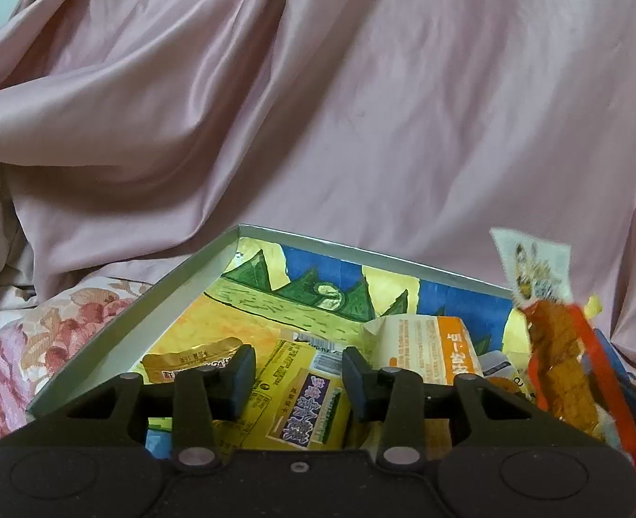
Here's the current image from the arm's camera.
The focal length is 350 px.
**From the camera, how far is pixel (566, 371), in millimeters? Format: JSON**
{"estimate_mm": 122}

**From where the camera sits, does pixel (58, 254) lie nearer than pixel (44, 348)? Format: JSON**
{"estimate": false}

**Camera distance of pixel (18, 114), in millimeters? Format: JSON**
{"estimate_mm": 163}

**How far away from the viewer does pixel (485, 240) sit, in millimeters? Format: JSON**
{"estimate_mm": 382}

